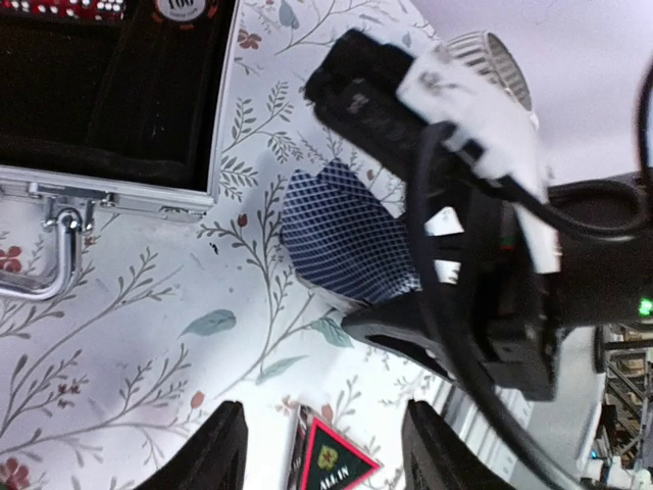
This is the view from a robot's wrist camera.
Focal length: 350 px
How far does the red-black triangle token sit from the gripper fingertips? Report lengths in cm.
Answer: 8.8 cm.
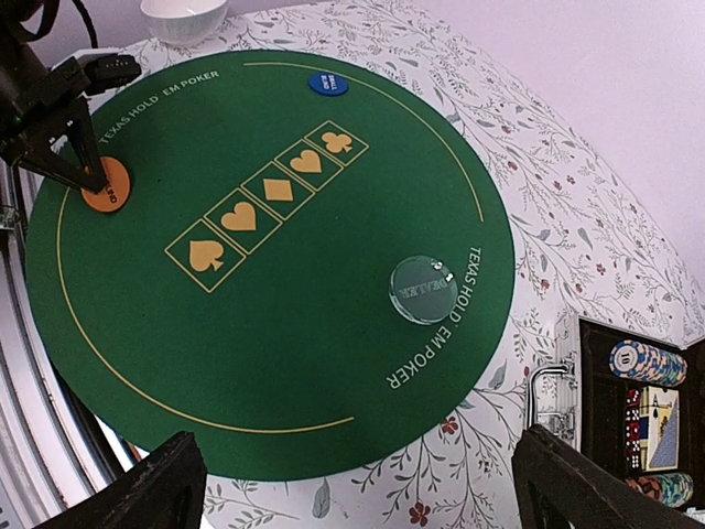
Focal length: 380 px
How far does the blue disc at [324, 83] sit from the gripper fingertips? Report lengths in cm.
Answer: 42.4 cm.
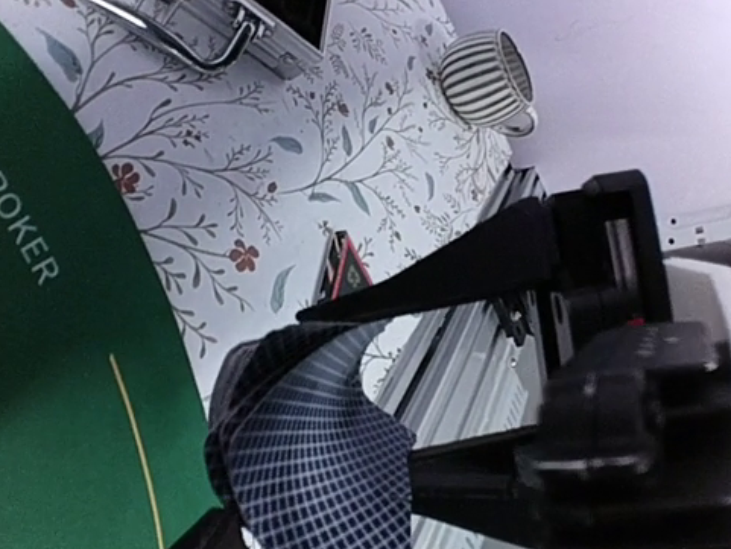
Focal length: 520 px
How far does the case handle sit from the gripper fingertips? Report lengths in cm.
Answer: 25.5 cm.
